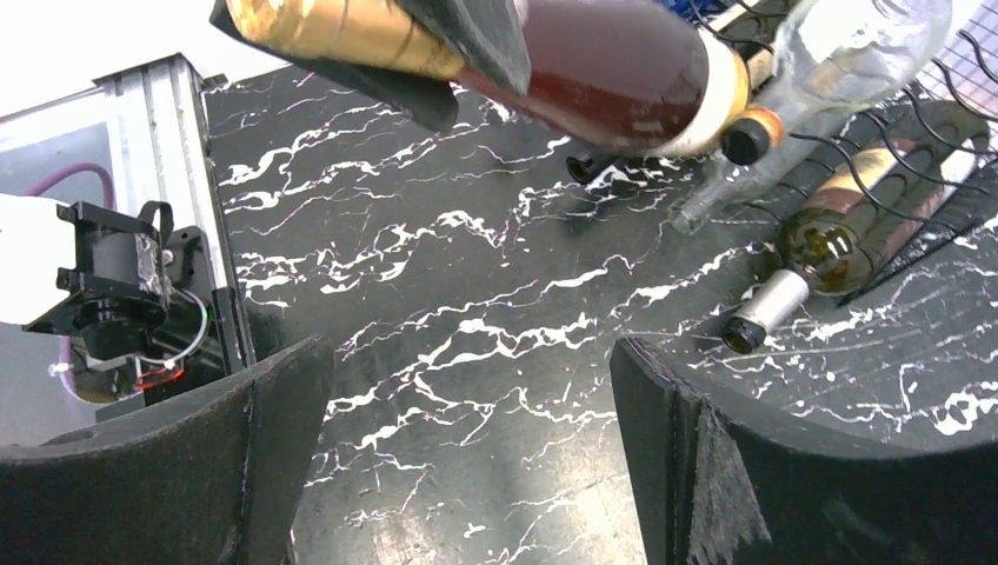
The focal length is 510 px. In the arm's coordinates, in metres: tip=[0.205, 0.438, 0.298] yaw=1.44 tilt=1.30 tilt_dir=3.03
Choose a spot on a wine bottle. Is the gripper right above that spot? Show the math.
Wine bottle: pixel (639, 81)
Going straight down, the gripper lands at: (501, 455)
Gap right in the image ≈ 0.068 m
Gap up in the image ≈ 0.125 m
Image right, in the arm's axes = (cos(yaw), sin(yaw)) = (cos(1.44), sin(1.44)) = (0.130, 0.991)
Image up, in the arm's axes = (-sin(yaw), cos(yaw)) = (-0.991, 0.130)
Move = gap right * image right + gap up * image up = 0.068 * (0.130, 0.991) + 0.125 * (-0.991, 0.130) = (-0.115, 0.084) m
Goal = tip + move = (0.205, 0.438) + (-0.115, 0.084) = (0.090, 0.522) m
Length of the move = sqrt((-0.115)^2 + 0.084^2) = 0.142 m
Lined up (within 0.02 m)? 0.142 >= 0.02, so no
